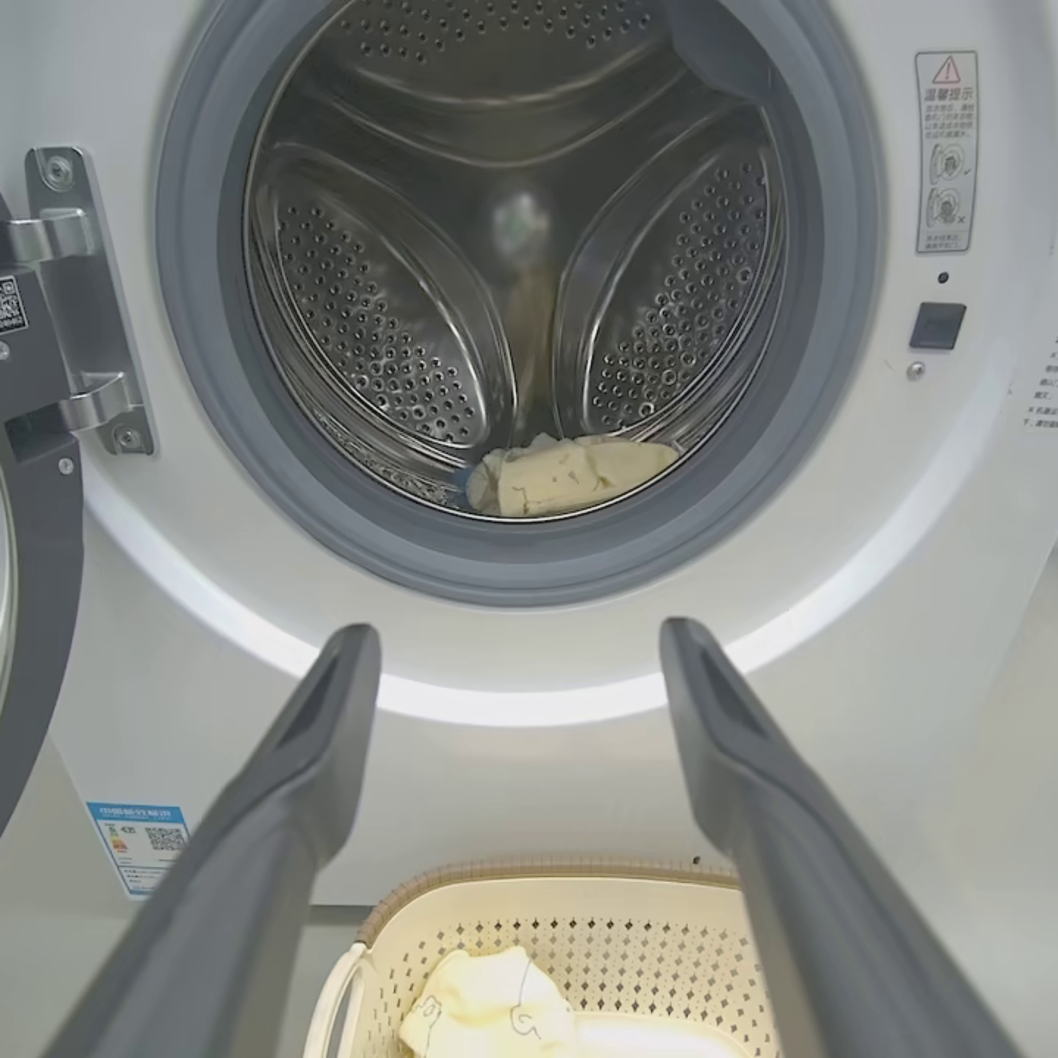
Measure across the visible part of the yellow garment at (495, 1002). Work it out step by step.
True span ≈ 10.1 cm
Edges: (416, 1002), (566, 1002)
Span in pixels = 566 - 416 = 150 px
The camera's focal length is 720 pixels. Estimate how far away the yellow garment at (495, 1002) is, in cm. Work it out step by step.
Depth = focal length × true span / span in pixels = 720 × 10.1 / 150 = 48.5 cm
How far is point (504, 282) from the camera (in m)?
0.672
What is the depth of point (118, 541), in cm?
40.4
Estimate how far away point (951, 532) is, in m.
0.401
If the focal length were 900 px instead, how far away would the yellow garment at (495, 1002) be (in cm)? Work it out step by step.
Depth = focal length × true span / span in pixels = 900 × 10.1 / 150 = 60.6 cm
